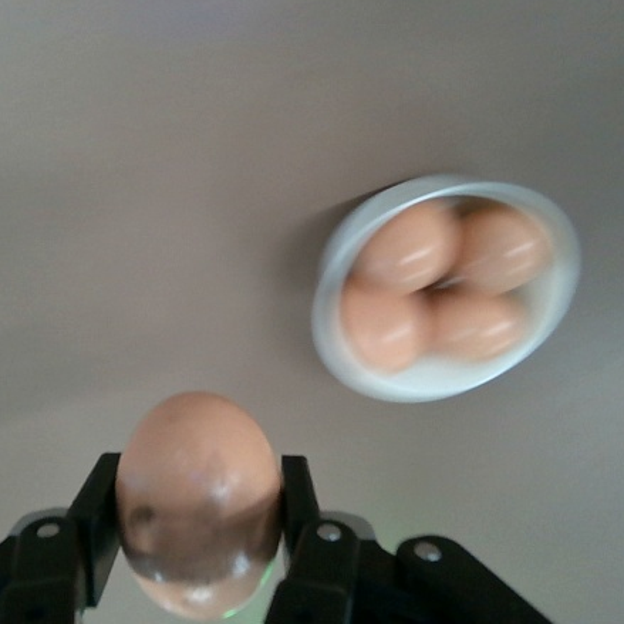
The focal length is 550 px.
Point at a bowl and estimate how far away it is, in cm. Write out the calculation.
Pixel: (435, 375)
Edges: (320, 272), (566, 310)
Size in pixels = sqrt((566 - 320)**2 + (310 - 272)**2) = 249 px
True size ~ 12.6 cm
Distance from the camera = focal length * true size / size in pixels = 550 * 12.6 / 249 = 27.8 cm
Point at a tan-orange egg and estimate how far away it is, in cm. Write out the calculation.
Pixel: (407, 255)
Edges: (365, 282), (456, 221)
Size in pixels = sqrt((456 - 365)**2 + (282 - 221)**2) = 110 px
True size ~ 5.1 cm
Distance from the camera = focal length * true size / size in pixels = 550 * 5.1 / 110 = 25.5 cm
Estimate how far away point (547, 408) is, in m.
0.363
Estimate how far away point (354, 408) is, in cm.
35.2
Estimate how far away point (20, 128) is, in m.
0.252
